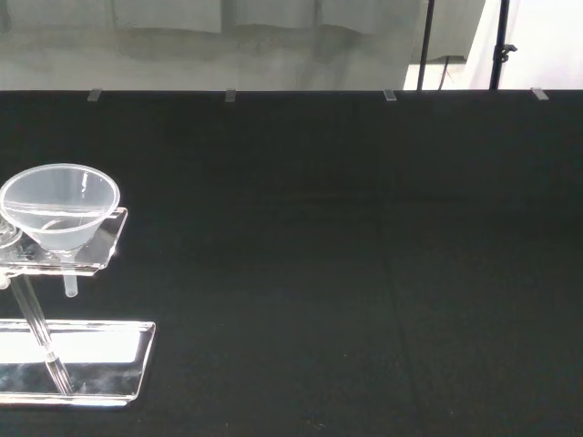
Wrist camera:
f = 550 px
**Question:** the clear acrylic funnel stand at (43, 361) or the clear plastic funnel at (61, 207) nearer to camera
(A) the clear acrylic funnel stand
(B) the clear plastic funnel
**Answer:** (B) the clear plastic funnel

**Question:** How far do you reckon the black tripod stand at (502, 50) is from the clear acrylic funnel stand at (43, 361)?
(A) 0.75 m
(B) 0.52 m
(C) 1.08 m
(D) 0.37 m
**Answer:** (C) 1.08 m

